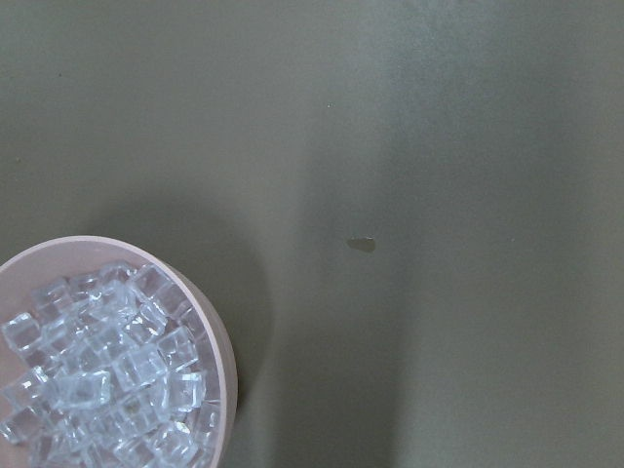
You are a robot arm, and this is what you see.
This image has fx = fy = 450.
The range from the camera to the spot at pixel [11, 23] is 44.6 centimetres.
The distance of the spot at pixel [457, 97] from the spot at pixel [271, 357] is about 25.0 centimetres.
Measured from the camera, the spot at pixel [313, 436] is 33.9 centimetres away.
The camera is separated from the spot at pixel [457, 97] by 35.2 centimetres.
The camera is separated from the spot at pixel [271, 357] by 35.3 centimetres.
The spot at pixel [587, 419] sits 30.7 centimetres from the camera.
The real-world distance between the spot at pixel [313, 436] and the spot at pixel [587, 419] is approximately 19.2 centimetres.
